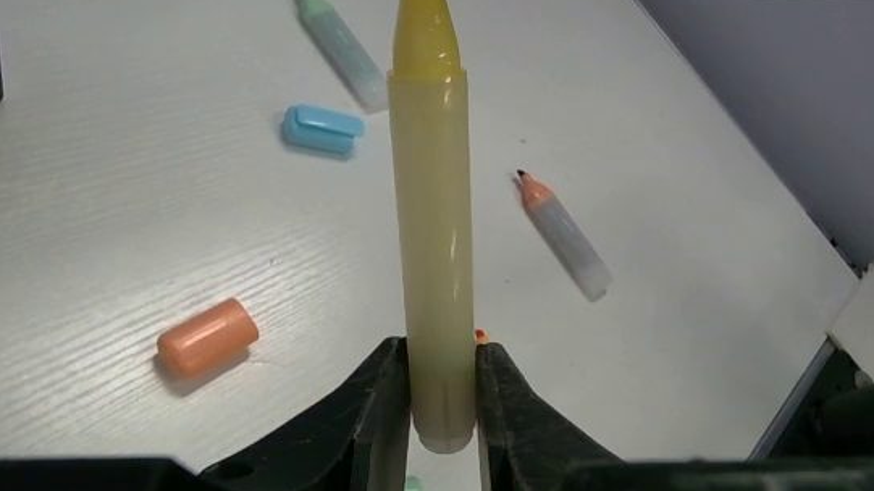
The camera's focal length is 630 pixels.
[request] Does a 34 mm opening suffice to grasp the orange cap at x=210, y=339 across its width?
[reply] Yes.
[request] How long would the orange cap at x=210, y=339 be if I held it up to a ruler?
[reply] 40 mm.
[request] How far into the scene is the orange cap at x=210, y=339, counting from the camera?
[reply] 280 mm.
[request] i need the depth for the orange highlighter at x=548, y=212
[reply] 441 mm.
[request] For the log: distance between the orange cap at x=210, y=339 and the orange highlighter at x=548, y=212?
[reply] 246 mm.
